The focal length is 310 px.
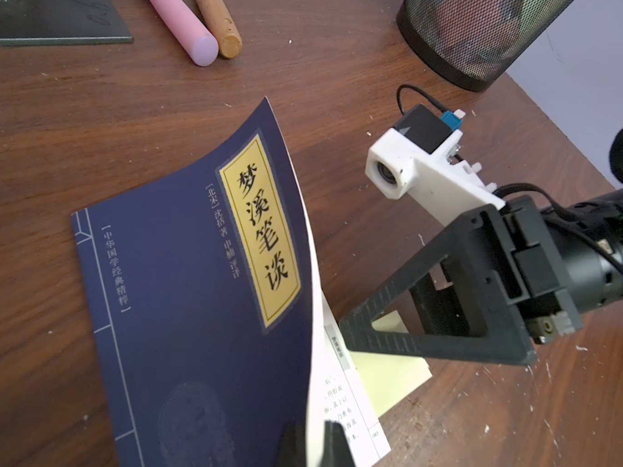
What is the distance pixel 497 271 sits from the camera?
0.144 metres

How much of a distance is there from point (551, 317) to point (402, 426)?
114mm

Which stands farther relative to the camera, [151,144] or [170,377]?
[151,144]

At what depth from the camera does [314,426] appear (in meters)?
0.072

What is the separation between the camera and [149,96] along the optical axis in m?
0.238

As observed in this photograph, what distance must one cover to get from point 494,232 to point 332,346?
0.372ft

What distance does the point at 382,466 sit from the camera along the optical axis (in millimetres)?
179

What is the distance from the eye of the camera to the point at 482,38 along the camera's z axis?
0.438 meters

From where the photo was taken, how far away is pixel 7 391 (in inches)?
5.33

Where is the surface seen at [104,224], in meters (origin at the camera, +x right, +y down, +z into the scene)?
(-0.121, -0.005, 0.181)

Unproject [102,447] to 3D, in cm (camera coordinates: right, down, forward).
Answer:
(-9.6, 9.2, 13.8)

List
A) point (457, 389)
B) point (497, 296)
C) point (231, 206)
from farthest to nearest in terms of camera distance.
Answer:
point (457, 389) > point (231, 206) > point (497, 296)

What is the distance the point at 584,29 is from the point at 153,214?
75.2 centimetres

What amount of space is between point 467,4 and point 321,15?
20.4 cm

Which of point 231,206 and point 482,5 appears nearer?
point 231,206

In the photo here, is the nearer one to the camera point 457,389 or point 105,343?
point 105,343

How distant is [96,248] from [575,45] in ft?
2.568

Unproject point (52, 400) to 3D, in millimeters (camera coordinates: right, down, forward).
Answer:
(-119, 72, 139)

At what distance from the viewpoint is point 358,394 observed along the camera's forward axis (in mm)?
189

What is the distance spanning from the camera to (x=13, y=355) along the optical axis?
14.2 cm

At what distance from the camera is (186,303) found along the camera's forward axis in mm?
165

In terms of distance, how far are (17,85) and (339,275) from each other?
0.243 meters

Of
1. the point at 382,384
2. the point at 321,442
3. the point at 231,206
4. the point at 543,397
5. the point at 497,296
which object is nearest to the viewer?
the point at 321,442
